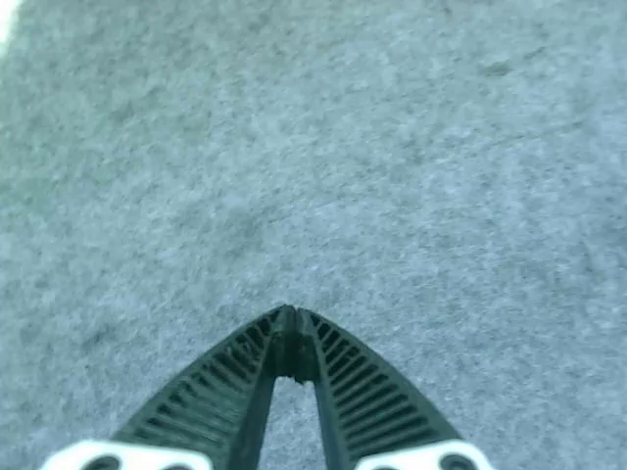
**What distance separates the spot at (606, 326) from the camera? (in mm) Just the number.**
178

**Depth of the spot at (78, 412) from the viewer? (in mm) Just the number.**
180

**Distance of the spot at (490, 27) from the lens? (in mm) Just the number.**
215

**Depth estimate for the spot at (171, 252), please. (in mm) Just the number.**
195

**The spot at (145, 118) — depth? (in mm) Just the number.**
212

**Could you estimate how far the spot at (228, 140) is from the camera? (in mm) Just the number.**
207

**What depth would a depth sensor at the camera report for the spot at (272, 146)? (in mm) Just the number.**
205

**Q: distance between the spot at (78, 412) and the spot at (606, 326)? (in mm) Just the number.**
217

